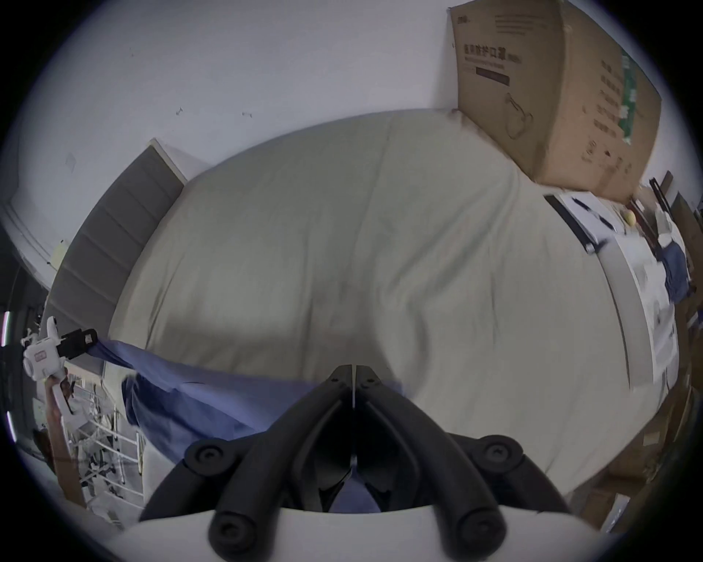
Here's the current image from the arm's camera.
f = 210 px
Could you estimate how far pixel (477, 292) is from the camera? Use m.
0.246 m
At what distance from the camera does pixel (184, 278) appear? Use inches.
16.0 in
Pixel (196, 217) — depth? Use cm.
55.8 cm
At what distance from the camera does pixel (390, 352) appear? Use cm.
23.5 cm
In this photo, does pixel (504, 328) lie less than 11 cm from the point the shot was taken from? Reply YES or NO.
NO
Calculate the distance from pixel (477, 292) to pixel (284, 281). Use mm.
286 mm
